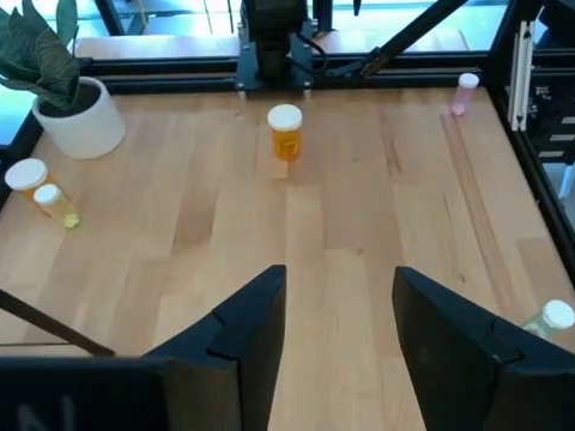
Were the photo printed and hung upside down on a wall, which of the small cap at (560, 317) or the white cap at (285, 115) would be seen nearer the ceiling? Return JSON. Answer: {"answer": "the small cap"}
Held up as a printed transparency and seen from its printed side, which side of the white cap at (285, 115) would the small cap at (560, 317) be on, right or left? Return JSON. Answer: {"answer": "right"}
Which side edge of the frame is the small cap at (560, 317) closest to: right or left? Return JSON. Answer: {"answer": "right"}
